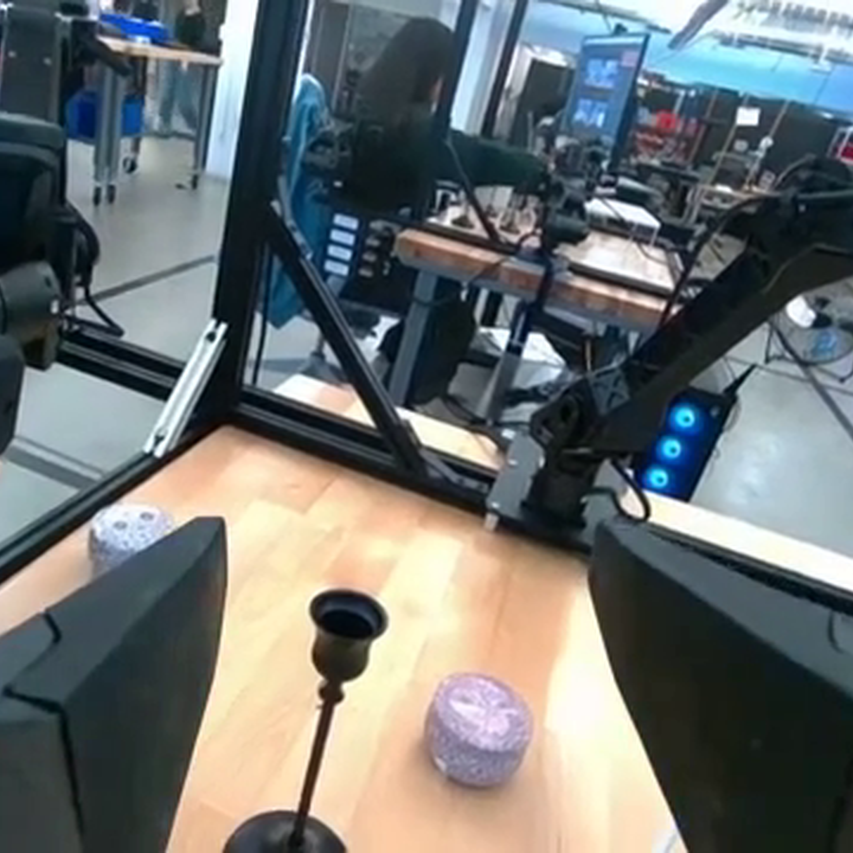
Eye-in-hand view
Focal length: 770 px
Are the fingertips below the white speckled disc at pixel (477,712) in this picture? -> No.
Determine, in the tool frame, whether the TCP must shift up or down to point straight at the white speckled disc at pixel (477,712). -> Down.
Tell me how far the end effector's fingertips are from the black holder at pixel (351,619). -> 21.8 centimeters.
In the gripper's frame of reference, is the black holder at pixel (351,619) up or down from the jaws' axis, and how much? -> Down by 13.2 centimeters.
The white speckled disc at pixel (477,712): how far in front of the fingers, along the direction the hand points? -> 27.3 centimeters.
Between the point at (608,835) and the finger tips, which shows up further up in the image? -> The finger tips.
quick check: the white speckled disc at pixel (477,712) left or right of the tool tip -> Right.
